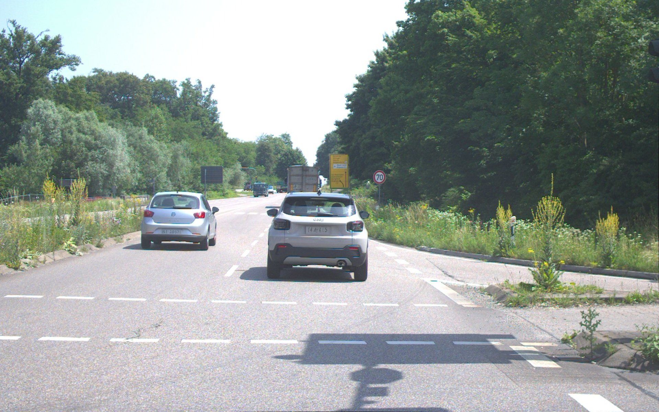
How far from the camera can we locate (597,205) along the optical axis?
37.1m

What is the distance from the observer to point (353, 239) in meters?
19.6

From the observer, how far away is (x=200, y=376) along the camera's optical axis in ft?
32.6

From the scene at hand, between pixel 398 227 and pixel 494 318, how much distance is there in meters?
22.1

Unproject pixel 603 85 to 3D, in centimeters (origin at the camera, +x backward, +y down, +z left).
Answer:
(-3715, -364, -873)

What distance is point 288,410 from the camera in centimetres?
835

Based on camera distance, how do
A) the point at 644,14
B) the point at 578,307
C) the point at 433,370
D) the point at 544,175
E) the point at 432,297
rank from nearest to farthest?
1. the point at 433,370
2. the point at 578,307
3. the point at 432,297
4. the point at 644,14
5. the point at 544,175

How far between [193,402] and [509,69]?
3673 cm

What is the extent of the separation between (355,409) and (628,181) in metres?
29.8

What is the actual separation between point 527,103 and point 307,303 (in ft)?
97.5

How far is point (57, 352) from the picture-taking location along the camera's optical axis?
11.3 meters

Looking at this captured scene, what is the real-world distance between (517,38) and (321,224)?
2588cm

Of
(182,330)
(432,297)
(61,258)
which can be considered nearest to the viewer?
(182,330)

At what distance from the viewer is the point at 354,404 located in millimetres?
8681

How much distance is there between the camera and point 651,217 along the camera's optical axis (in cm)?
3698

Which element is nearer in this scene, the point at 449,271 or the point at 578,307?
the point at 578,307

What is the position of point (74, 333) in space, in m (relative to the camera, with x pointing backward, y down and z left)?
(-12.83, 1.42, 2.75)

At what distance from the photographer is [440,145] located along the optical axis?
163 ft

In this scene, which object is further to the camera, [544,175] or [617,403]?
[544,175]

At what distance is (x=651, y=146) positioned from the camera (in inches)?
1445

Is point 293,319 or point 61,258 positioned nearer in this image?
point 293,319

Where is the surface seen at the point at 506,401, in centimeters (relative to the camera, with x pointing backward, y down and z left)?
(-888, 150, -135)

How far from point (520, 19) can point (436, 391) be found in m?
35.4
